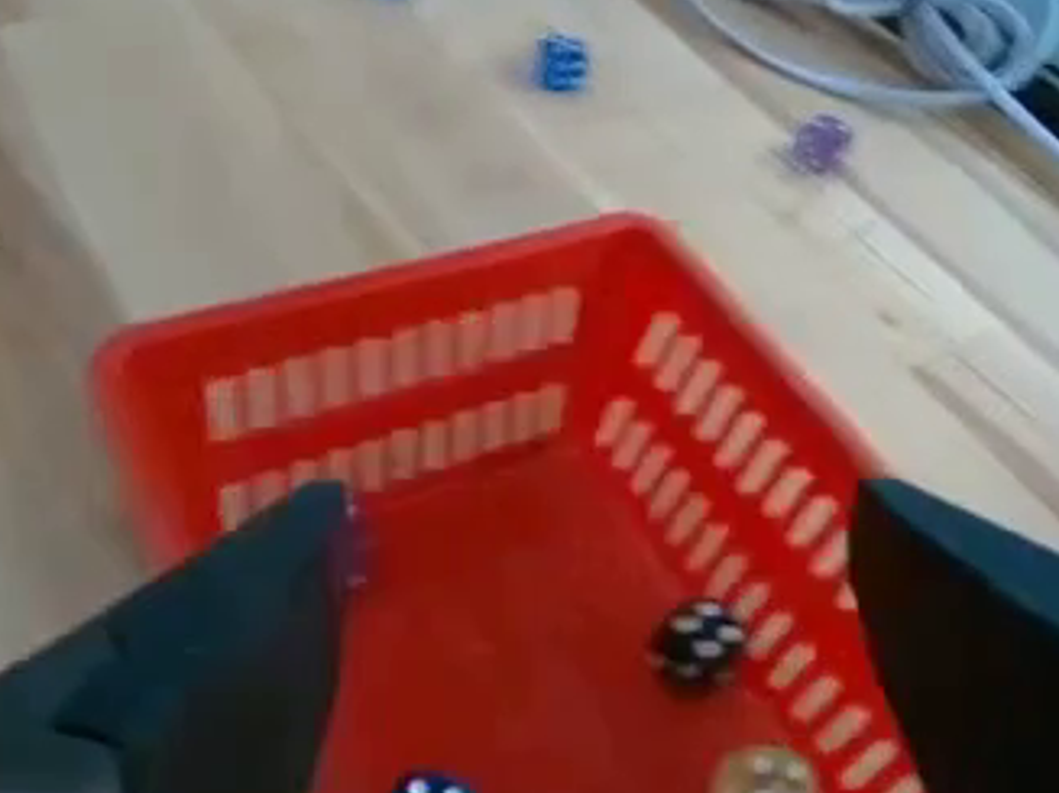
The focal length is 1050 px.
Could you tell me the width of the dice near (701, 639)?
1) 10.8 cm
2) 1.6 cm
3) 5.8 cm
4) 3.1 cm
2
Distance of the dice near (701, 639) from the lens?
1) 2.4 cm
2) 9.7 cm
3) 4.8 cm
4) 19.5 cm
4
